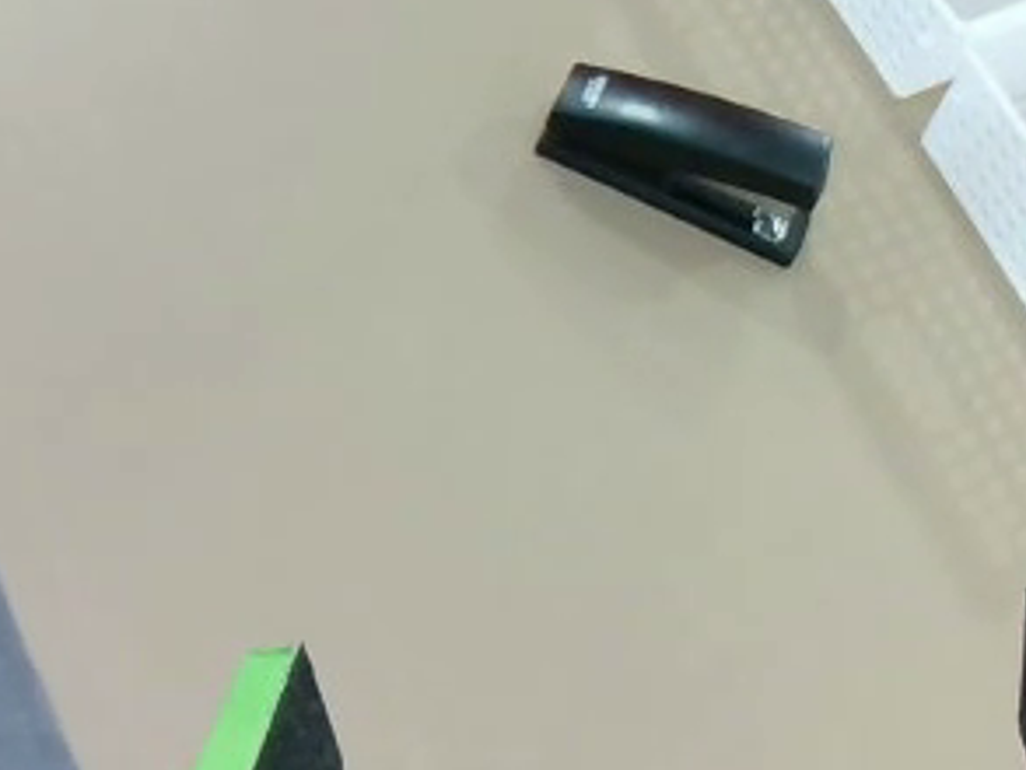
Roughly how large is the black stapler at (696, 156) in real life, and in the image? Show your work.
Real size ≈ 11.0 cm
Edge pixels: (558, 101), (814, 204)
Size in the image = sqrt((814 - 558)^2 + (204 - 101)^2) = 276 px
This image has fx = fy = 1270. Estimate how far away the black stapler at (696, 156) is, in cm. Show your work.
Depth = focal length * real size / size in the image = 1270 * 11.0 / 276 = 50.6 cm
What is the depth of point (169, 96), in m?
0.516
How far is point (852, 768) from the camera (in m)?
0.452
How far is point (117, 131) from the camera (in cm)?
50.5
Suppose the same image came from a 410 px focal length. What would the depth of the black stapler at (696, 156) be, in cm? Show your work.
Depth = focal length * real size / size in the image = 410 * 11.0 / 276 = 16.3 cm
